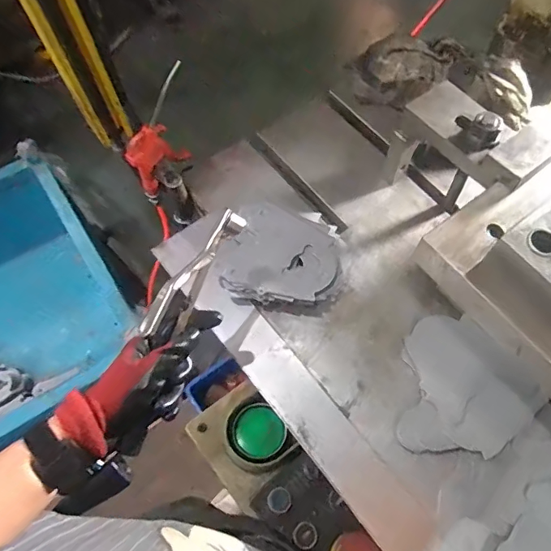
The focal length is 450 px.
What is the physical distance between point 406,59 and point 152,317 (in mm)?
613

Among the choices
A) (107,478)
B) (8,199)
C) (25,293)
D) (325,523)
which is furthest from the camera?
(25,293)

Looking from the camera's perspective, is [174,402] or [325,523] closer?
[174,402]

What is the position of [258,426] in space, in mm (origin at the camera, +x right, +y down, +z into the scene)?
(-21, 200, 603)

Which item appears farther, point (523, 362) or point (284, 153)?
point (284, 153)

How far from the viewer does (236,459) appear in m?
0.59

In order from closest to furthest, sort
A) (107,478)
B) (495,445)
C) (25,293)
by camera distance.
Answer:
(107,478) < (495,445) < (25,293)

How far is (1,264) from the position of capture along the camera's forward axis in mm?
1590

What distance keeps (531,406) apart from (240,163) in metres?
0.55

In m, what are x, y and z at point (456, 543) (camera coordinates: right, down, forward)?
(0.201, 0.296, 0.489)

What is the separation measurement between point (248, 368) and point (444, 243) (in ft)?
0.94

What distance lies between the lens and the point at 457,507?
0.50 metres

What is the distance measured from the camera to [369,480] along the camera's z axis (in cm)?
52.5

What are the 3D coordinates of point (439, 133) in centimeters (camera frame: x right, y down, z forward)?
(21.1, -18.2, 56.7)

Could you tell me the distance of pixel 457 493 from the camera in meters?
0.50

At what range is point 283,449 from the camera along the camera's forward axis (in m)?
0.59

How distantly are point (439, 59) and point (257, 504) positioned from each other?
2.446ft

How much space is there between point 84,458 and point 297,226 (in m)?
0.36

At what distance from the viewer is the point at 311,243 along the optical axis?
1.996ft

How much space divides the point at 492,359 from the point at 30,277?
1.54 m

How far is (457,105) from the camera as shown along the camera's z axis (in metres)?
0.59

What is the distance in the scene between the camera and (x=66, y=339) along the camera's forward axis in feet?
4.85
